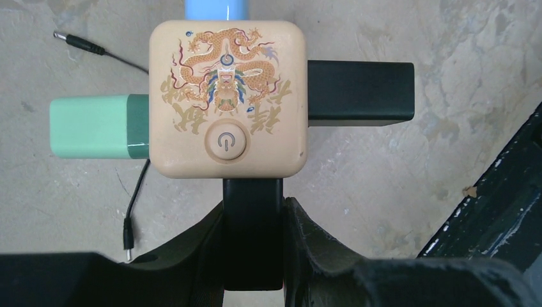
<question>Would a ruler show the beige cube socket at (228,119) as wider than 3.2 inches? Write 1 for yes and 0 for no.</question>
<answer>0</answer>
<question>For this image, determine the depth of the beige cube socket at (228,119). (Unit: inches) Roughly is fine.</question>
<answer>4</answer>
